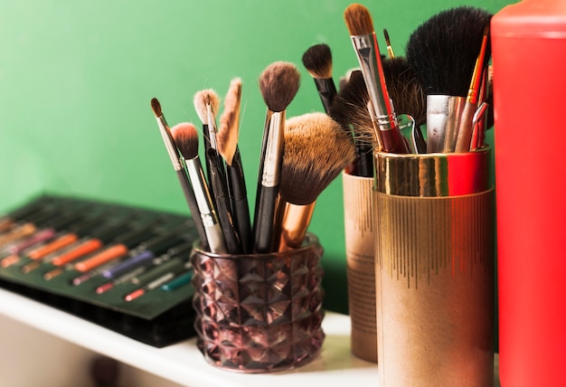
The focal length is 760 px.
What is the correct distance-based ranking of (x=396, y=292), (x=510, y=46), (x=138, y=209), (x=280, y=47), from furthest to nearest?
1. (x=138, y=209)
2. (x=280, y=47)
3. (x=396, y=292)
4. (x=510, y=46)

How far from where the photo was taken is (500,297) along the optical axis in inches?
17.5

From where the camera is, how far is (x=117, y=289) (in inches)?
27.2

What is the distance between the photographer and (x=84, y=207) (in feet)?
3.09

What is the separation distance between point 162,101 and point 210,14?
125mm

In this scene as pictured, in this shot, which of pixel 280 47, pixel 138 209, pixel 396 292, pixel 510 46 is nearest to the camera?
pixel 510 46

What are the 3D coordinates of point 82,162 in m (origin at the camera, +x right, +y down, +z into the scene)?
(-0.26, -0.04, 0.97)

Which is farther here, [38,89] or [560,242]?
[38,89]

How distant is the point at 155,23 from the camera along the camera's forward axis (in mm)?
813

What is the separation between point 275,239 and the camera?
0.56 meters

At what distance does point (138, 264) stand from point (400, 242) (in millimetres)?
375

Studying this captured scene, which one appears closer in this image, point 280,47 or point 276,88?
point 276,88

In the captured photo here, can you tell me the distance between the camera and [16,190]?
1.09 m

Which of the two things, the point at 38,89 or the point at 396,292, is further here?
the point at 38,89

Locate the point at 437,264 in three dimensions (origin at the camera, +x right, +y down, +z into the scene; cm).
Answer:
(9, 4, 45)

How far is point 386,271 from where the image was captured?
1.52 feet

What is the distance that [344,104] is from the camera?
50 cm

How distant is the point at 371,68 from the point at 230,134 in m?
0.11

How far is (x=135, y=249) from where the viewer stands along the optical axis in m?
0.80

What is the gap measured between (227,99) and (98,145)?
478 mm

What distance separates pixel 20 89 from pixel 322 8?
0.55 m

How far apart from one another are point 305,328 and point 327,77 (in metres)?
0.19

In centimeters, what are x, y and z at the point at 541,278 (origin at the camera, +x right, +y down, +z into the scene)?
(14, 4, 40)
